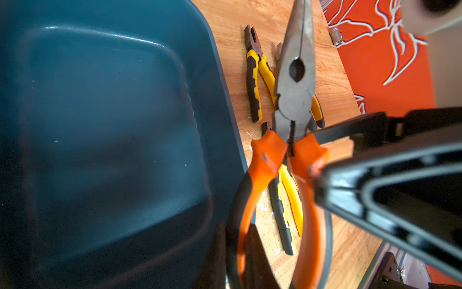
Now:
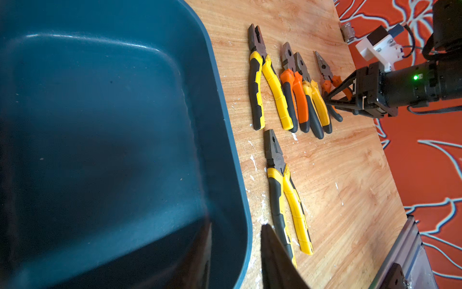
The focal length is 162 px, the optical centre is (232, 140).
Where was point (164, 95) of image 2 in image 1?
[169, 87]
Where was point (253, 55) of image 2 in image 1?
[249, 54]
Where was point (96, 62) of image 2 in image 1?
[105, 54]
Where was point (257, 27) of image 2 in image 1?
[252, 28]
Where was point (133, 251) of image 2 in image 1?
[142, 230]
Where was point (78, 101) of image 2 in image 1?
[89, 89]
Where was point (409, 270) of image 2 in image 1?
[402, 259]
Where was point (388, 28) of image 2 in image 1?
[372, 32]
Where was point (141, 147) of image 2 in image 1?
[148, 134]
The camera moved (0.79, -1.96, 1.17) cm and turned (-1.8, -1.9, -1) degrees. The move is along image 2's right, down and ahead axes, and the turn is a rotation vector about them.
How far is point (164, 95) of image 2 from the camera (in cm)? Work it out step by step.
In image 1: (169, 87)
Lens distortion: small
Corrected for the turn = (169, 87) rotated by (1.8, 1.9, 1) degrees = (175, 81)
Parallax in y = 81 − 95 = -14 px
Pixels from centre = 81 − 140 = -59 px
Depth = (focal length × move down − pixels from centre × move ahead) / parallax = (162 × (-1.96) − (-59) × 1.17) / (-14) = (-317.52 − (-69.03)) / (-14) = -248.49 / (-14) = 17.7 cm
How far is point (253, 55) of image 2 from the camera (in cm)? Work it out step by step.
In image 1: (249, 54)
Lens distortion: small, but non-square pixels can throw off triangulation
Depth by eye ≈ 26.3 cm
